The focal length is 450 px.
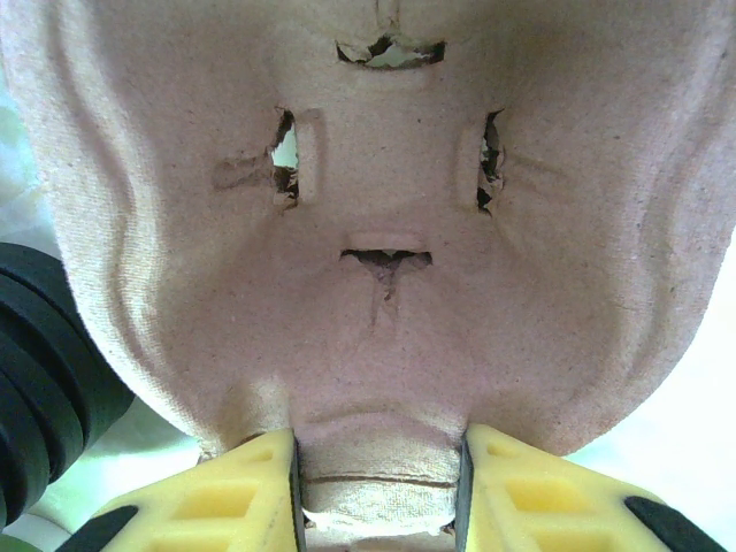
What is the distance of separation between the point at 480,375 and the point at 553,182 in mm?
42

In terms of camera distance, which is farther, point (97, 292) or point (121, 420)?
point (121, 420)

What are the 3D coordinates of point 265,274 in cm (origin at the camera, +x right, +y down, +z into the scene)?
(-2.5, -0.1, 10.7)

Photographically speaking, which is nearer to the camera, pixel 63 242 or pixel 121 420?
pixel 63 242

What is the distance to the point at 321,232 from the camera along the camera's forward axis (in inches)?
4.63

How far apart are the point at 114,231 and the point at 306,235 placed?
50mm

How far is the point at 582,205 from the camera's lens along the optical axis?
0.271ft

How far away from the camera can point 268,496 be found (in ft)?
0.216

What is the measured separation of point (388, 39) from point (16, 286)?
14.3cm

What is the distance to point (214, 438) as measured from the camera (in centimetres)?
8.8

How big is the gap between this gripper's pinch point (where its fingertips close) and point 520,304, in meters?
0.044

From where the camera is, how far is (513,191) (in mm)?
100

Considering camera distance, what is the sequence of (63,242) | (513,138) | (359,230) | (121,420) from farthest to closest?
(121,420) → (359,230) → (513,138) → (63,242)

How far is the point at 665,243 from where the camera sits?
0.075 meters

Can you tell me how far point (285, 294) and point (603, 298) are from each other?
68 millimetres

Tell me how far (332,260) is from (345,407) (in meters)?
0.042

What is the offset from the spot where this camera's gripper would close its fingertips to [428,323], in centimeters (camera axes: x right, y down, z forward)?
(1.1, -2.6, 0.9)

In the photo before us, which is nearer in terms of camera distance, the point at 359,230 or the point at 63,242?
the point at 63,242

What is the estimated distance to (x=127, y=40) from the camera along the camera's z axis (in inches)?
2.78

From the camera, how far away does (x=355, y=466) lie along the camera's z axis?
0.085 metres

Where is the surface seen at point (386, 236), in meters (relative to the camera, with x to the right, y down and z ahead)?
(0.004, -0.011, 0.117)

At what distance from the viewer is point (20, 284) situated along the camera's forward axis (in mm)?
149

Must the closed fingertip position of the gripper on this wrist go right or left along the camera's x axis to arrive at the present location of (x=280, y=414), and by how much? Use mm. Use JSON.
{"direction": "left", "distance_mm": 20}

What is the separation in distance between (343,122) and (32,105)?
0.209 ft

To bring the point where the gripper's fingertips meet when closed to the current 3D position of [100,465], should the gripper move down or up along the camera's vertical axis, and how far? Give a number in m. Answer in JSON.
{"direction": "down", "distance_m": 0.053}

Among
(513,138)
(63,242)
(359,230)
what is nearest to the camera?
(63,242)

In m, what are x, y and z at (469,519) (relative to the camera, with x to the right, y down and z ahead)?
(0.016, 0.039, 0.071)
